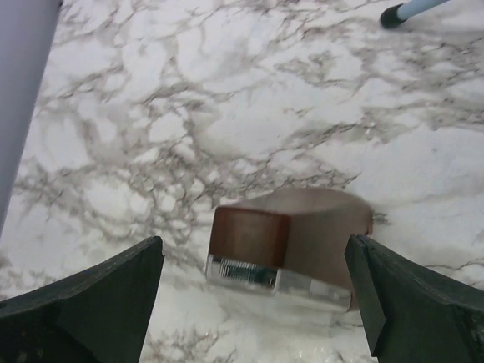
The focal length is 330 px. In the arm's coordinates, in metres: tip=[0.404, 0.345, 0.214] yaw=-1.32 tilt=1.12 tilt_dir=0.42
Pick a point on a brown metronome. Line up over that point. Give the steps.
Brown metronome: pixel (279, 242)
Going straight down, the gripper lands at: (256, 245)
Error right in the image ≈ 0.012 m
Error up in the image ≈ 0.001 m
Image right, in the arm's axes = (cos(yaw), sin(yaw)) = (cos(-1.32), sin(-1.32)) = (0.248, -0.969)
Image up, in the arm's axes = (-sin(yaw), cos(yaw)) = (0.969, 0.248)
Move = error right × image right + error up × image up = 0.012 × (0.248, -0.969) + 0.001 × (0.969, 0.248) = (0.004, -0.011) m
Target = tip + move = (0.404, 0.345) + (0.004, -0.011) = (0.408, 0.334) m
Length of the move = √(0.004² + (-0.011)²) = 0.012 m
Already lined up (within 0.02 m)? 0.012 < 0.02, so yes
